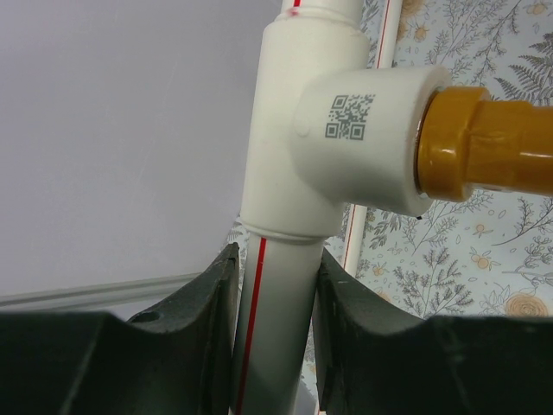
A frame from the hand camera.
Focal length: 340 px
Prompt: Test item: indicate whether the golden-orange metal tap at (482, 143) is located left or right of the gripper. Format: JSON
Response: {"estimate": "right"}

